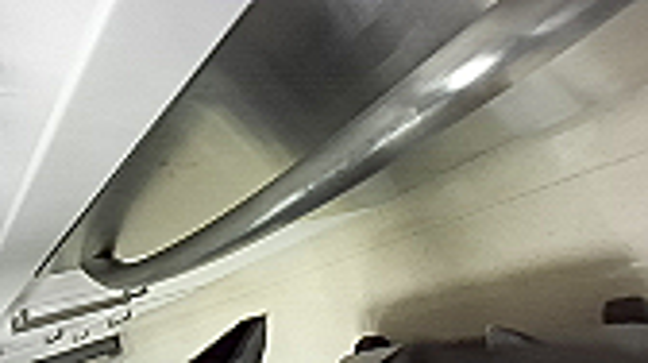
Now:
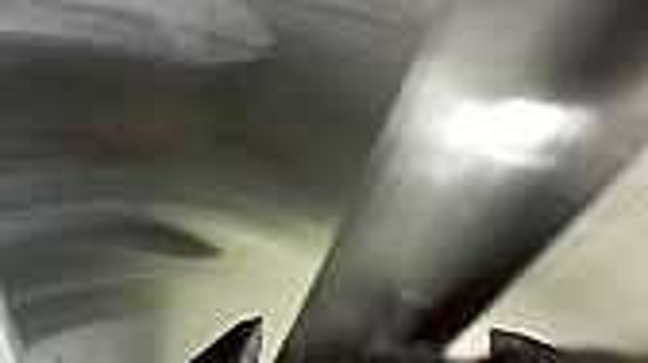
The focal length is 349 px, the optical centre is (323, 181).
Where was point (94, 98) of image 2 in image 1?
[339, 69]
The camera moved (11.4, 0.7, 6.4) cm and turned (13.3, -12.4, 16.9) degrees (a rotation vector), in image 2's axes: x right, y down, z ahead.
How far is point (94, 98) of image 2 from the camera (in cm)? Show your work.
In image 1: (339, 69)
Lens distortion: small
With the camera's turn undone = (339, 69) rotated by (-13.3, 12.4, -16.9) degrees = (392, 140)
Disparity in x = 392 - 94 = 298 px
Pixels from centre = 392 - 323 = 69 px
Depth = (focal length * move right - pixels from centre * move ahead) / disparity = (349 * 11.4 - 69 * 6.4) / 298 = (3978.6 - 441.6) / 298 = 3537 / 298 = 11.9 cm
